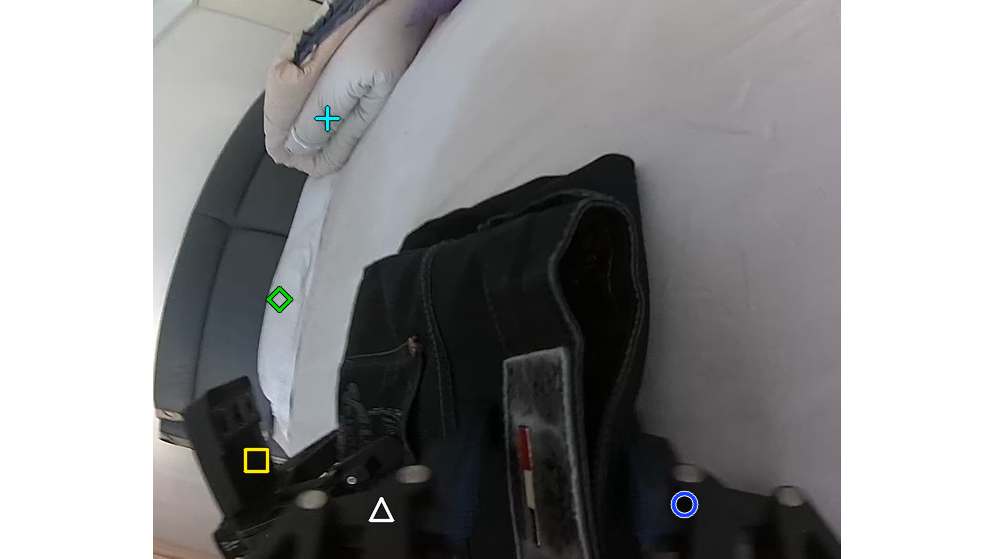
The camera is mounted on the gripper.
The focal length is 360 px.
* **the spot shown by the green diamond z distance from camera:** 101.3 cm.
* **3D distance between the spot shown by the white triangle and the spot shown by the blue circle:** 6.5 cm.
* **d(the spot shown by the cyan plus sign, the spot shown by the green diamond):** 57.5 cm.
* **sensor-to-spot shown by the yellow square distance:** 15.3 cm.
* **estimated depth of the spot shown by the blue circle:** 5.7 cm.
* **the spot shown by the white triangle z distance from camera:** 6.0 cm.
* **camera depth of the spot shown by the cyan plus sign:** 85.8 cm.
